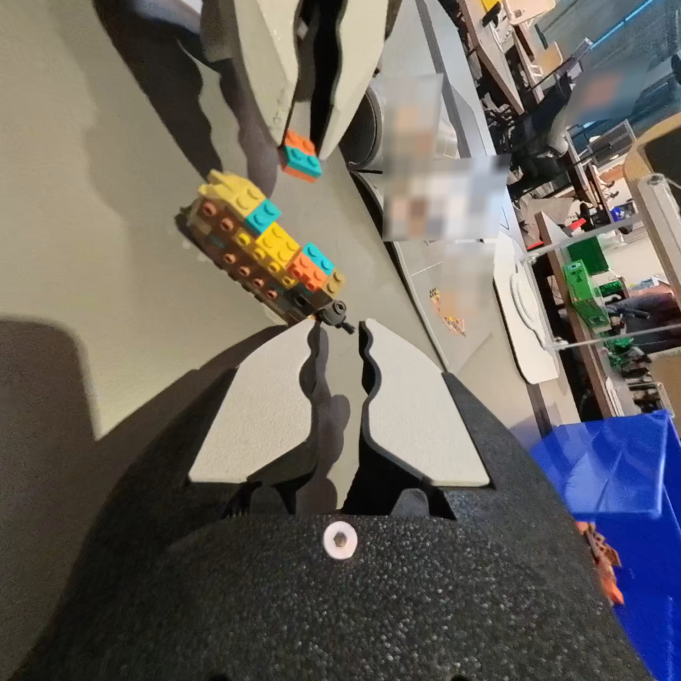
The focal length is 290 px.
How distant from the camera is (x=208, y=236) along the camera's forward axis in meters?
0.126

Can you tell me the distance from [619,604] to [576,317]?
131.5 centimetres

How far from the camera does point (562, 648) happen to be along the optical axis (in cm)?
4.0

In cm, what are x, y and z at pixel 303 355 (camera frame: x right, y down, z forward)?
(-1.3, 0.5, 10.1)

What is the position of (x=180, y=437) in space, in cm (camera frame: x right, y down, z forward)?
(-4.0, 2.4, 7.1)

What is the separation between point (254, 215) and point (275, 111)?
0.038 meters

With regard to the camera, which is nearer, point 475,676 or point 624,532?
point 475,676

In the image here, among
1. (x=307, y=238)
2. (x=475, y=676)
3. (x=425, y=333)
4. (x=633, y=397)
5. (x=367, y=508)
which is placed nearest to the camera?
(x=475, y=676)

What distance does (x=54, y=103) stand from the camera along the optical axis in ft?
0.370

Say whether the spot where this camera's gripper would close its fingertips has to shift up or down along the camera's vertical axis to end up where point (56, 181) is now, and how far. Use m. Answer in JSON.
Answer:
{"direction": "up", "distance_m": 0.051}

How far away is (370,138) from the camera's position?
216 millimetres

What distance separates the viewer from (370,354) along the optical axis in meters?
0.103

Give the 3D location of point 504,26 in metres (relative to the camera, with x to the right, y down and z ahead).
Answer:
(1.279, -2.451, 2.233)

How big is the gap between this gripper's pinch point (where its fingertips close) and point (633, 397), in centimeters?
219.2

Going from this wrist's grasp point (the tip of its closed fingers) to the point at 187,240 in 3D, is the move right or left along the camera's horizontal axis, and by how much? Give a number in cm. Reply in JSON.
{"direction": "left", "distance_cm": 7.0}

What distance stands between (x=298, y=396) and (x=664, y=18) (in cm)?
723.4

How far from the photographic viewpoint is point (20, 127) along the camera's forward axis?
10.4cm

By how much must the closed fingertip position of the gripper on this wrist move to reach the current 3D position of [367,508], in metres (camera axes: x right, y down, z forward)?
(0.015, 0.099, 0.009)

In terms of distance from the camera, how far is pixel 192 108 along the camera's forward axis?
0.501 feet

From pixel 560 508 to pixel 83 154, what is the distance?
0.193 meters

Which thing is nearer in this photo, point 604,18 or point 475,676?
point 475,676

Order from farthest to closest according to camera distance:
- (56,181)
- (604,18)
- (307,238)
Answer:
(604,18) > (307,238) > (56,181)

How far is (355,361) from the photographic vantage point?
180 mm

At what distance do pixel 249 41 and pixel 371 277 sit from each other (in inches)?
5.49

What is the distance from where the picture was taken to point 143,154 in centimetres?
13.0

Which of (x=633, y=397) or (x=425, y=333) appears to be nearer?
(x=425, y=333)

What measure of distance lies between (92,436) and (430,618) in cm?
11.0
